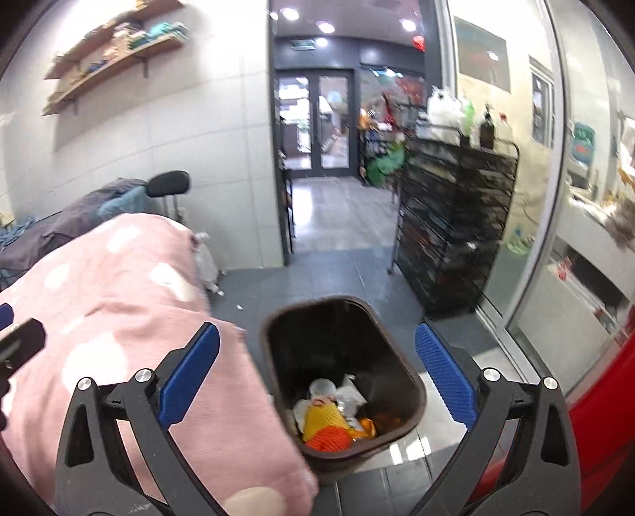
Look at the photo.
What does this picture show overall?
It shows a tiled room seen past a gripper's jaws, with a dark bin on the floor, a pink spotted cover on the left, and a rack beside a way through to another area.
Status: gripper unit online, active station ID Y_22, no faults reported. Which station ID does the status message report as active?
The active station ID is Y_22.
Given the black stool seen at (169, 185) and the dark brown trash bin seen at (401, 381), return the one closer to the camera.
the dark brown trash bin
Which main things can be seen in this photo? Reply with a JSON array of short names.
["dark bin", "pink spotted cover", "black rack", "bottles", "wall shelves", "black seat", "glass panel", "gripper jaws"]
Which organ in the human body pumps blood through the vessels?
The heart pumps blood through the vessels.
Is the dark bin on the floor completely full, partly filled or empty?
It is partly filled, with a few items at the bottom.
